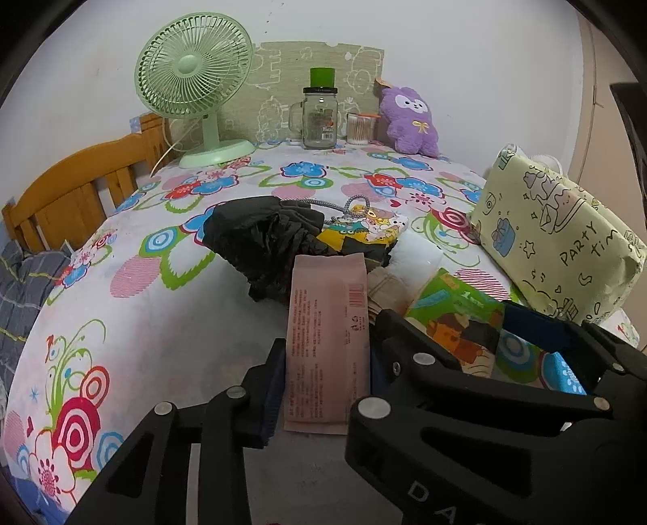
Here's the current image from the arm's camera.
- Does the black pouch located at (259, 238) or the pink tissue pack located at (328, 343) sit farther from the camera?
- The black pouch.
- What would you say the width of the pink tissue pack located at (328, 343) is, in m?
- 0.037 m.
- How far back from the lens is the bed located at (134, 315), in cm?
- 13.8 cm.
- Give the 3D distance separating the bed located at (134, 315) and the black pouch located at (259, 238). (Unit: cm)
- 11.2 cm.
